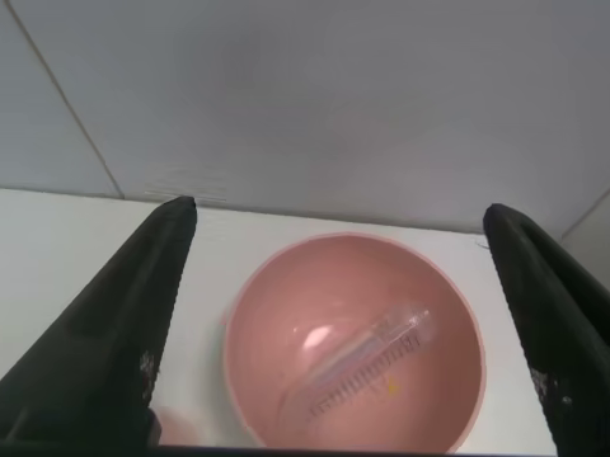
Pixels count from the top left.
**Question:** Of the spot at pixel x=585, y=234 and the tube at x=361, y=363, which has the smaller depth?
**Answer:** the tube at x=361, y=363

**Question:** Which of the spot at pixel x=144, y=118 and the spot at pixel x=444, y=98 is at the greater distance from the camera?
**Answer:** the spot at pixel x=144, y=118

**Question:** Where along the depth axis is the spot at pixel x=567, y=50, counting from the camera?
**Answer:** about 22.1 cm

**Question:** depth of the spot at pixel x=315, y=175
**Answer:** about 33.0 cm

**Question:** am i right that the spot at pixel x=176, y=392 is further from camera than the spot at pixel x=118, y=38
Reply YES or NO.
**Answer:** YES

